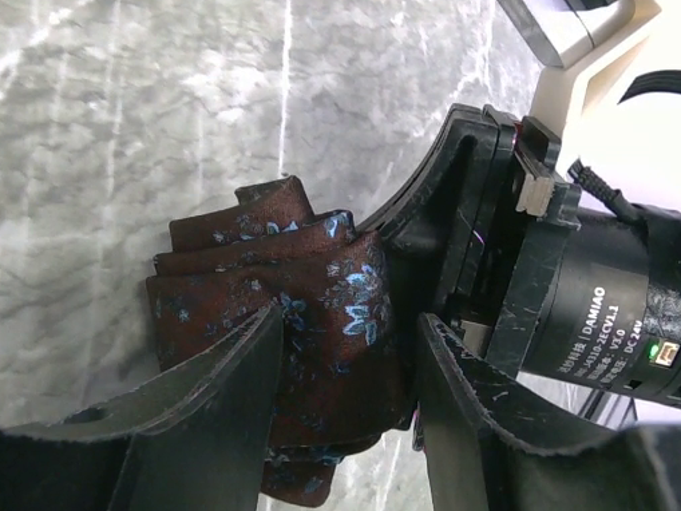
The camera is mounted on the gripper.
depth of the spot at column 341, row 360 14.1 cm.
I'd like the distance from the camera to the spot at column 154, row 51. 20.1 cm.
Next, the distance between the spot at column 143, row 411 and the spot at column 154, row 51. 16.3 cm.
Estimate how far from the lens the spot at column 567, row 205 is. 12.3 cm.
How much greater is the camera distance to the spot at column 484, row 95 than to the spot at column 570, row 54? 28.1 cm.
what's the real distance the spot at column 484, row 95 to the spot at column 570, row 54 29.6 cm.
What's the spatial distance between the spot at column 567, row 205 and the spot at column 241, row 95? 15.5 cm.
Verify: the spot at column 143, row 411 has smaller depth from the camera than the spot at column 241, row 95. Yes.
